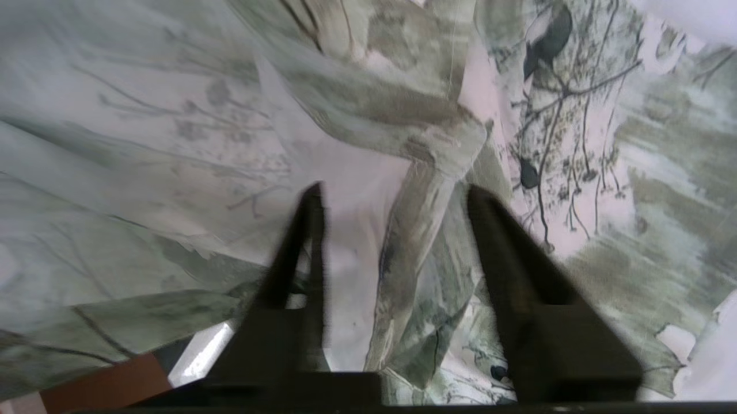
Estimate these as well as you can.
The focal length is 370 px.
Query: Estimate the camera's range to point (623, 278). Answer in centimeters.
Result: 21.8 cm.
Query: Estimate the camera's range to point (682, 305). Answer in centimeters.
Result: 20.9 cm.
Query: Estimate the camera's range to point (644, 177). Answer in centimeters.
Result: 20.7 cm.
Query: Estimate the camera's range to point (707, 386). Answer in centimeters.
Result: 20.4 cm.
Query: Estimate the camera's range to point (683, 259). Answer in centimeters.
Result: 20.7 cm.
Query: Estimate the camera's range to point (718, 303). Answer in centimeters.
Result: 20.1 cm.
